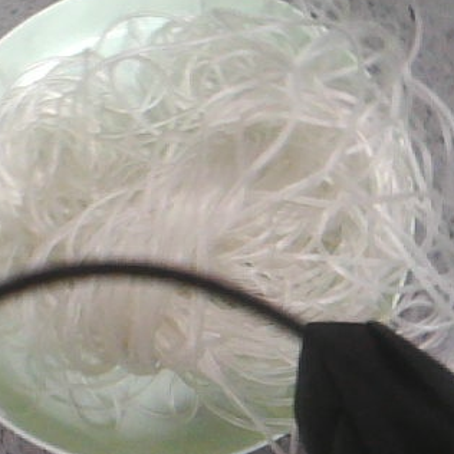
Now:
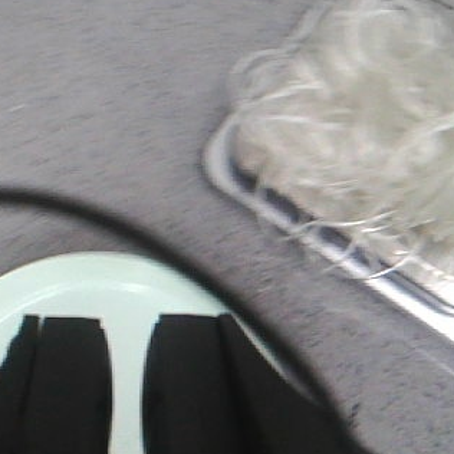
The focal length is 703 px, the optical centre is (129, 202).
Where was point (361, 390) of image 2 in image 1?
out of view
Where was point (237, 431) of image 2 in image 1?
on the gripper
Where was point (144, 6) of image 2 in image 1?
out of view
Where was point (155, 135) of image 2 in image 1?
out of view
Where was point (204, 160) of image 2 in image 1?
out of view
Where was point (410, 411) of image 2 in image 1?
out of view
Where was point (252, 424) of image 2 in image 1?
on the gripper
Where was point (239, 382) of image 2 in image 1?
on the gripper
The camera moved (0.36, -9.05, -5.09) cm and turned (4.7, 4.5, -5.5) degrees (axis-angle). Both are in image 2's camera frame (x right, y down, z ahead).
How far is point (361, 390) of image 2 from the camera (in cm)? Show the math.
Same point in image 1: out of view, so can't triangulate
Estimated depth ≈ 32.7 cm
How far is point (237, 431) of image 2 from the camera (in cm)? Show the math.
Same point in image 1: it moves with the camera, so can't triangulate
Estimated depth ≈ 8.9 cm
